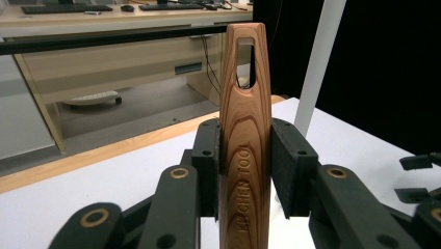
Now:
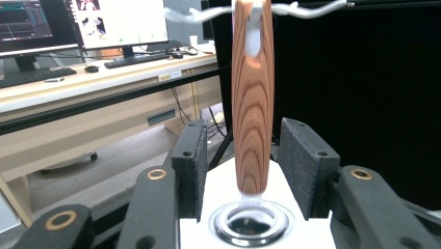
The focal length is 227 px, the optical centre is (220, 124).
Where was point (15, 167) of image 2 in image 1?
[52, 92]
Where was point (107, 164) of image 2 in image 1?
[131, 109]
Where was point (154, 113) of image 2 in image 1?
[182, 63]
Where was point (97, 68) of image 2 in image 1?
[132, 8]
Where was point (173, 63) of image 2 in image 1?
[206, 14]
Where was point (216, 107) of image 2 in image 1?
[240, 71]
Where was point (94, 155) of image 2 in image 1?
[119, 98]
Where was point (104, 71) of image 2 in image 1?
[139, 12]
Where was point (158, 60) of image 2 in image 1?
[192, 9]
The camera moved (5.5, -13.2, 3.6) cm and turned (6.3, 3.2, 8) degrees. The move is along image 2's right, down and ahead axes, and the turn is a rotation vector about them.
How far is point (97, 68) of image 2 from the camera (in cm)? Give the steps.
Same point in image 1: (132, 8)
Lens distortion: small
Corrected for the turn = (132, 8) rotated by (-6.3, -3.2, -8) degrees = (108, 49)
Shift in y = 49 - 68 = -19 px
Pixels from centre = 49 - 124 = -75 px
Depth = (focal length * move down - pixels from centre * move ahead) / shift = (227 * (-13.2) - (-75) * 3.6) / (-19) = (-2996.4 - (-270)) / (-19) = -2726.4 / (-19) = 143.5 cm
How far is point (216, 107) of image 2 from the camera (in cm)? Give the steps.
Same point in image 1: (240, 71)
Lens distortion: small
Corrected for the turn = (240, 71) rotated by (-6.3, -3.2, -8) degrees = (221, 95)
Shift in y = 95 - 107 = -12 px
Pixels from centre = 95 - 124 = -29 px
Depth = (focal length * move down - pixels from centre * move ahead) / shift = (227 * (-13.2) - (-29) * 3.6) / (-12) = (-2996.4 - (-104.4)) / (-12) = -2892 / (-12) = 241.0 cm
